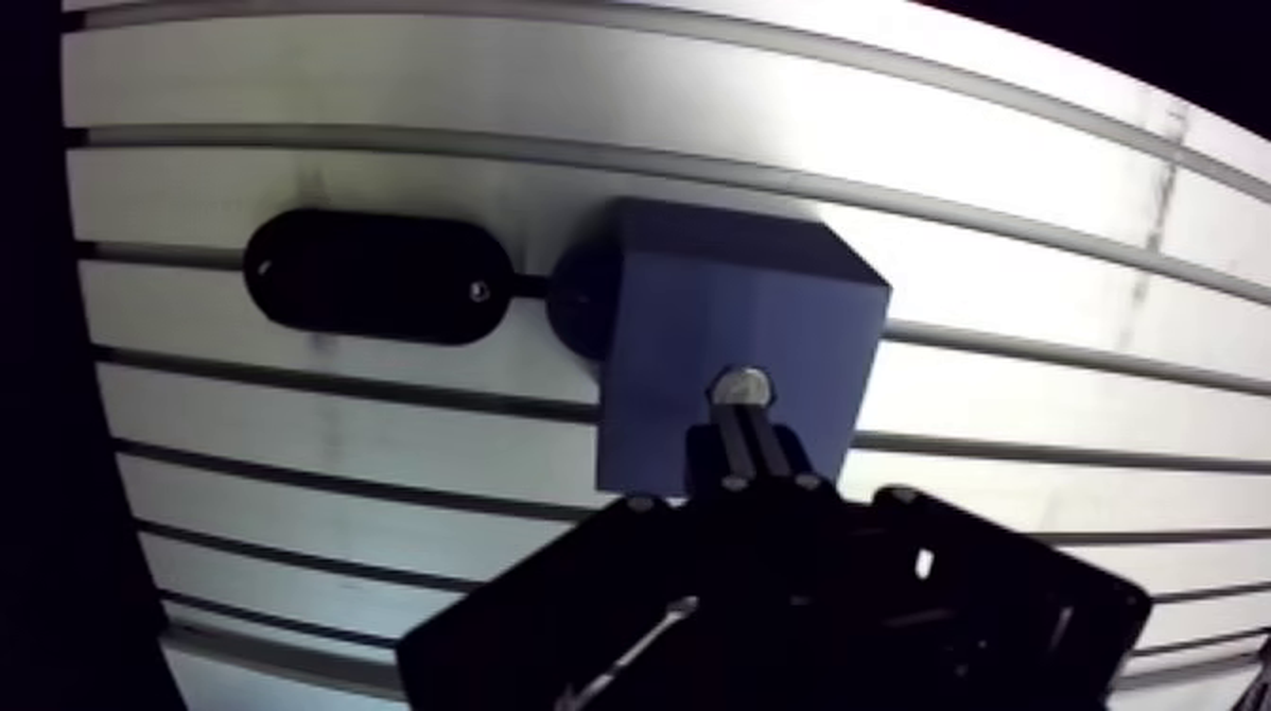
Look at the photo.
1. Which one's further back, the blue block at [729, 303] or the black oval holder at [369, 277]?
The black oval holder lies farther out.
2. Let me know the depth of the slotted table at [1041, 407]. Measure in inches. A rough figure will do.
About 11 inches.
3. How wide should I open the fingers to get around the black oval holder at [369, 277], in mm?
44 millimeters wide.
